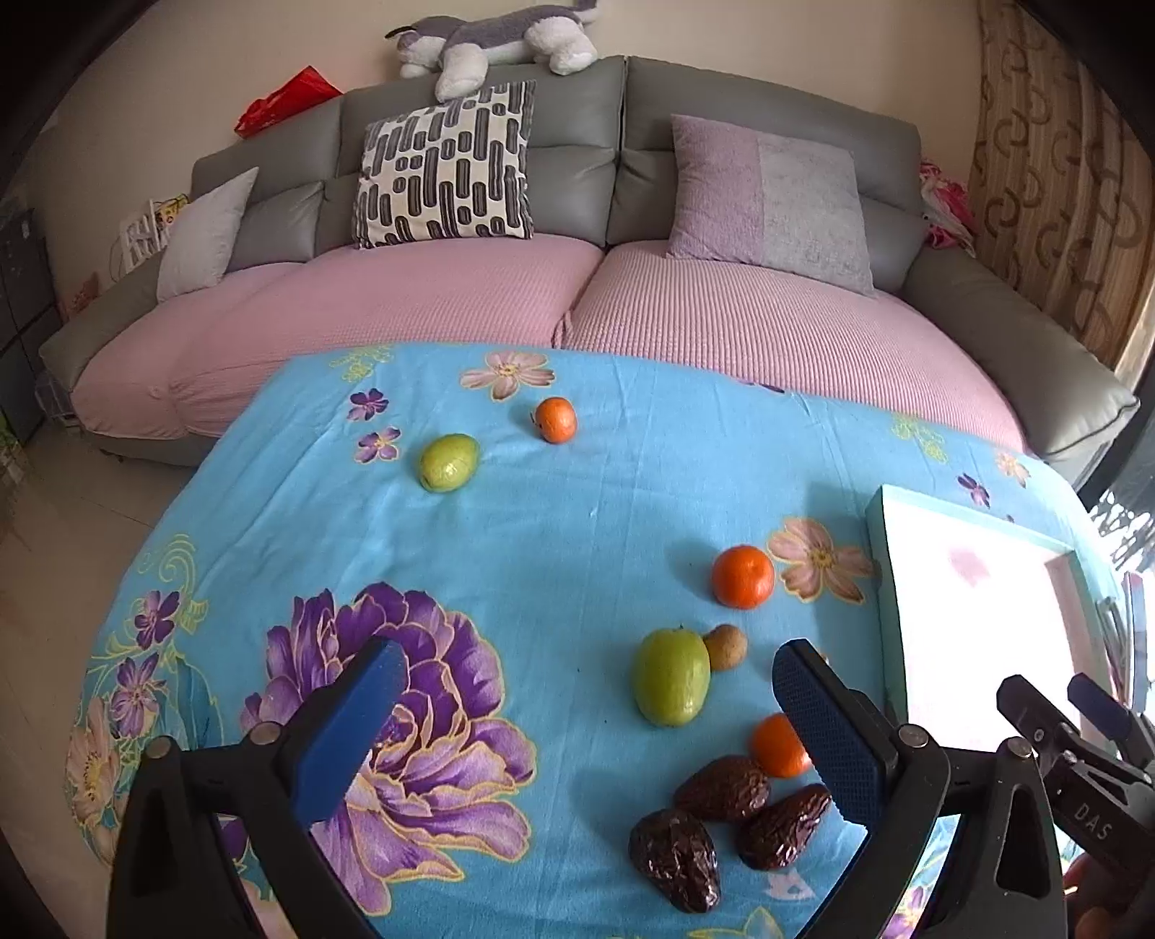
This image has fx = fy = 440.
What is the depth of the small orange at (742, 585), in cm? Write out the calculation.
True size ≈ 3.7 cm
Endpoints: (742, 545), (742, 609)
Size in the image = 609 - 545 = 64 px
Depth = focal length × true size / size in the image = 440 × 3.7 / 64 = 25.4 cm
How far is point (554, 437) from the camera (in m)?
0.337
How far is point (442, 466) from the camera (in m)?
0.296
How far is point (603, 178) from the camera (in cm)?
78.5
